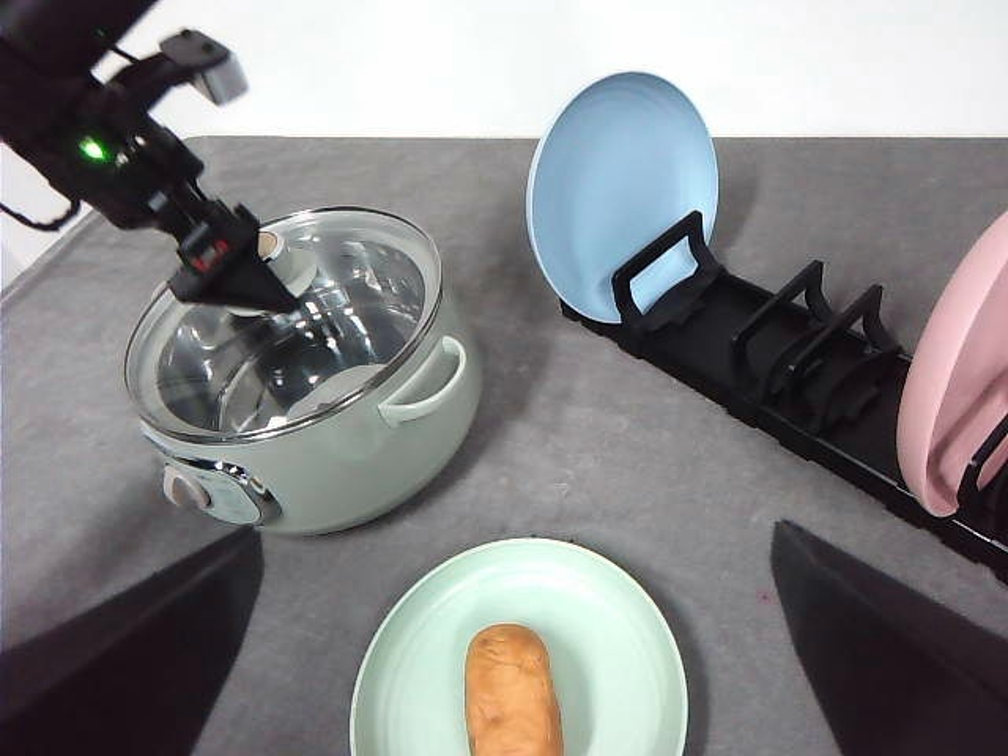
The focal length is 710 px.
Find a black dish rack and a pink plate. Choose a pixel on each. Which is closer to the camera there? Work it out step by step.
Black dish rack: pixel (781, 339), depth ≈ 57.3 cm
Pink plate: pixel (970, 392), depth ≈ 46.4 cm
Depths: 46.4 < 57.3
Closer: pink plate
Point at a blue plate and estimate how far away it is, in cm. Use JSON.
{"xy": [624, 164], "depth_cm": 60.0}
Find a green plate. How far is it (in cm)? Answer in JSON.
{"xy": [615, 654], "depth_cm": 44.3}
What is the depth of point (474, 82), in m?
0.87
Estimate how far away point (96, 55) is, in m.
0.38
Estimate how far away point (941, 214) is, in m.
0.65
